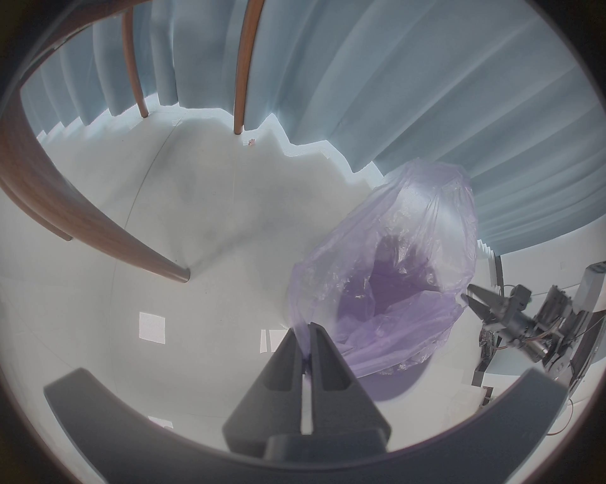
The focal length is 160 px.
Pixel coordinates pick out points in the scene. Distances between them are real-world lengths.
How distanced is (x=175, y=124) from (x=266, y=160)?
0.316 meters

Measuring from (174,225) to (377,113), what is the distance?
569 millimetres

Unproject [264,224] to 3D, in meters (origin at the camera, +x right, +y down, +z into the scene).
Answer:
(-0.092, -0.042, 0.386)

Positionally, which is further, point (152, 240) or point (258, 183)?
point (258, 183)

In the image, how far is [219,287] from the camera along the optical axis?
0.315 metres

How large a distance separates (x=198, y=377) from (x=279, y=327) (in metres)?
0.212

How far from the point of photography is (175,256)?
29.3cm

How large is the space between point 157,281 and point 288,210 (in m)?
0.347

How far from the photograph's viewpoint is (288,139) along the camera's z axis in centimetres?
44.1

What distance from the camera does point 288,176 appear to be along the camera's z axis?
17.43 inches

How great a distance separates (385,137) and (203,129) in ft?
1.694

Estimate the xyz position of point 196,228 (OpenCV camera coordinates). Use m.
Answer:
(-0.235, -0.031, 0.323)

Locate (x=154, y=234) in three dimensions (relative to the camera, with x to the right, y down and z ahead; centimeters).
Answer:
(-32.2, -1.7, 28.1)

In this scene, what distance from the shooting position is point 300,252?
0.403 m

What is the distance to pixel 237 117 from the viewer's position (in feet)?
1.161

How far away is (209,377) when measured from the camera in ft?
0.819

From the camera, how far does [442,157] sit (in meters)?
0.463

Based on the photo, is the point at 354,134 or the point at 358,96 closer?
the point at 358,96

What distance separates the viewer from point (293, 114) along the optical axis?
0.383 metres

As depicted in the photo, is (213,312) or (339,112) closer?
(213,312)

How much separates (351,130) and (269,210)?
1.148 ft
